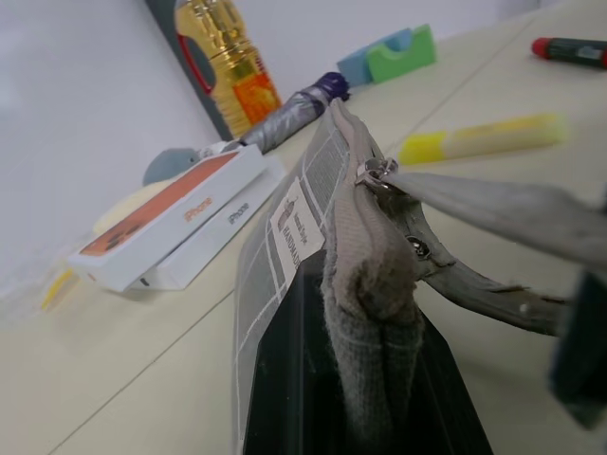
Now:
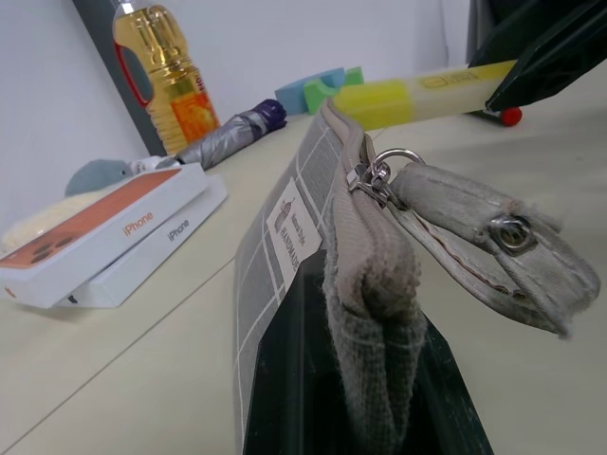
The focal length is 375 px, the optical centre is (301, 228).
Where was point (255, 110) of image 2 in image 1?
[316, 85]
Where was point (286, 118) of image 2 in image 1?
[350, 90]
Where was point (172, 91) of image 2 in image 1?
[232, 75]
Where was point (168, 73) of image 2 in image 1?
[227, 57]
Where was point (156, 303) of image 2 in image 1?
[216, 287]
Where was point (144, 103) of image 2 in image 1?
[208, 90]
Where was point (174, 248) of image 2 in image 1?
[235, 231]
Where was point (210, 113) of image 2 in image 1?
[271, 92]
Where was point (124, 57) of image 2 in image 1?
[187, 46]
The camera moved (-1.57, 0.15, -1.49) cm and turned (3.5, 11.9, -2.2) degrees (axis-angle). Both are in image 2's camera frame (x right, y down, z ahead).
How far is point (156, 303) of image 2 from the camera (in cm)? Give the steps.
In image 1: (216, 287)
Lens distortion: small
Corrected for the turn = (216, 287) rotated by (-3.5, -11.9, 2.2) degrees = (124, 311)
Shift in x = 124 - 156 = -32 px
Pixels from centre = 124 - 301 = -177 px
Depth = (focal length * move right - pixels from centre * move ahead) / shift = (375 * (-1.57) - (-177) * (-1.49)) / (-32) = (-588.75 - 263.73) / (-32) = -852.48 / (-32) = 26.6 cm
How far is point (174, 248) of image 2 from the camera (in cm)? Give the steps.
In image 1: (235, 231)
Lens distortion: small
Corrected for the turn = (235, 231) rotated by (-3.5, -11.9, 2.2) degrees = (150, 251)
Shift in x = 150 - 174 = -24 px
Pixels from centre = 150 - 301 = -151 px
Depth = (focal length * move right - pixels from centre * move ahead) / shift = (375 * (-1.57) - (-151) * (-1.49)) / (-24) = (-588.75 - 224.99) / (-24) = -813.74 / (-24) = 33.9 cm
